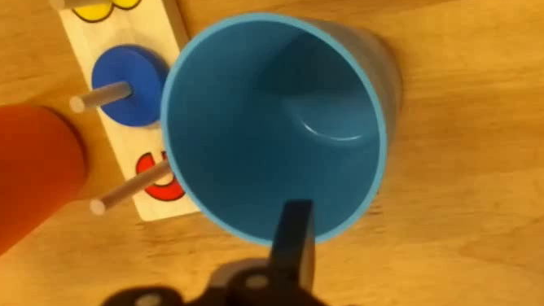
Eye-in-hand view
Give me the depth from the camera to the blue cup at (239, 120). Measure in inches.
About 9.7 inches from the camera.
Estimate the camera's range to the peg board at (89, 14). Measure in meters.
I'd estimate 0.293 meters.
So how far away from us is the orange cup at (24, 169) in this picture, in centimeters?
It's roughly 29.0 centimeters from the lens.
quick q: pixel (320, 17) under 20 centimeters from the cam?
Nope
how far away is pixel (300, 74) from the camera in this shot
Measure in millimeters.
That's 273 millimeters.
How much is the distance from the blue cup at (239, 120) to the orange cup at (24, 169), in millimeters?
Roughly 108 millimeters in a straight line.
